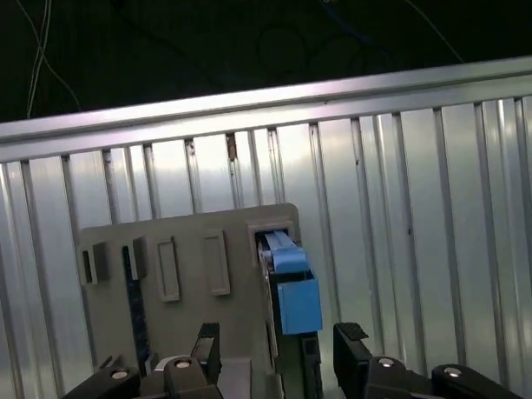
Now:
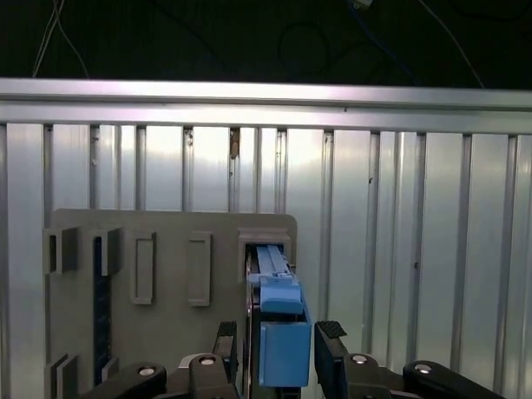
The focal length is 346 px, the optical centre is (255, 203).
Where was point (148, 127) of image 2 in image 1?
[153, 144]
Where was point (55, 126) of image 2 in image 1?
[72, 156]
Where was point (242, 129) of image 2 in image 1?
[236, 133]
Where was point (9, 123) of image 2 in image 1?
[30, 159]
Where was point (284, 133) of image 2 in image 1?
[274, 131]
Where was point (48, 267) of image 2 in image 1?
[84, 279]
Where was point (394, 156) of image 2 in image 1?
[375, 138]
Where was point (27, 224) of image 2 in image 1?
[58, 246]
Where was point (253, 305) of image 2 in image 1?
[269, 272]
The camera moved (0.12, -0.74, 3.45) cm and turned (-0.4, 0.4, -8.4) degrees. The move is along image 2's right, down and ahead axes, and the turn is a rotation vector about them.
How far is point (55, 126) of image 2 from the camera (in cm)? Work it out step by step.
Same point in image 1: (72, 156)
Lens distortion: small
With the camera's turn undone = (72, 156) rotated by (0.4, -0.4, 8.4) degrees = (78, 127)
Parallax in x = 78 - 55 = 23 px
Pixels from centre = 78 - 255 = -177 px
Depth = (focal length * move right - pixels from centre * move ahead) / parallax = (346 * 0.12 - (-177) * 3.45) / 23 = (41.52 - (-610.65)) / 23 = 652.17 / 23 = 28.4 cm
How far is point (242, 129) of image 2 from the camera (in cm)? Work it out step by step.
Same point in image 1: (236, 133)
Lens distortion: small
With the camera's turn undone = (236, 133) rotated by (0.4, -0.4, 8.4) degrees = (244, 128)
Parallax in x = 244 - 242 = 2 px, too small to triangulate
Depth by eye ≈ 29.1 cm
